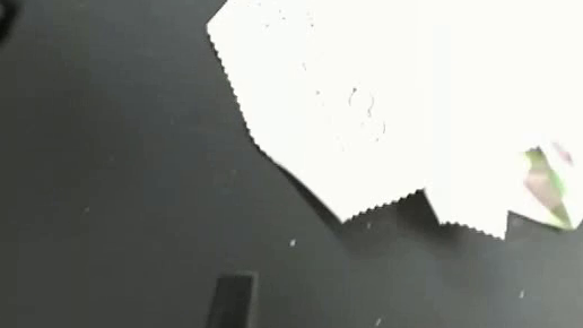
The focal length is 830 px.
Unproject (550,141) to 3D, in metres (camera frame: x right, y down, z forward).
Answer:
(0.100, -0.008, 0.318)

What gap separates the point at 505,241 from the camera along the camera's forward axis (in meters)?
0.325

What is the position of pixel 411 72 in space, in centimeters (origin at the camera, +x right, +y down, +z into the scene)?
(4.7, -3.5, 32.4)

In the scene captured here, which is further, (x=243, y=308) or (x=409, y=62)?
(x=409, y=62)

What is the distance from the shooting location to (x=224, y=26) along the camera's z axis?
33.9cm

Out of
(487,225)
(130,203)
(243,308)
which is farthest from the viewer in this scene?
(130,203)

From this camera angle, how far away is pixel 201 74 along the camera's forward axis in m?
0.339

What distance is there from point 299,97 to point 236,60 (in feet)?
0.098

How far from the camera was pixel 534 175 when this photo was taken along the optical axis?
1.050ft

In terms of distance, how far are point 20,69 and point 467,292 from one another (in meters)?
0.201

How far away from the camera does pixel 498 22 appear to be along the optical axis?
32.3cm

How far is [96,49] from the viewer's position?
0.343 m

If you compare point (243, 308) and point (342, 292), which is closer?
point (243, 308)

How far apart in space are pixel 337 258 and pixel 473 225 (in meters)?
0.055

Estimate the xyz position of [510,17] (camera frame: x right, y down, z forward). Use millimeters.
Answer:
(85, -56, 323)

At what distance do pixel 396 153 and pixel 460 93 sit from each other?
3.4cm

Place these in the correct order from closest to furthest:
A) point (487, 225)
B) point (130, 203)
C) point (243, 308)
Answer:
1. point (243, 308)
2. point (487, 225)
3. point (130, 203)

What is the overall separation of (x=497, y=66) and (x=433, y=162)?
0.045m

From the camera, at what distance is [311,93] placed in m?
0.334

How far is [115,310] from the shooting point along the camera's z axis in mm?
329

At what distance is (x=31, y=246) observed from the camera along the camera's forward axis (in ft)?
1.096

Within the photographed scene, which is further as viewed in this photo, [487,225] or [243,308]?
[487,225]
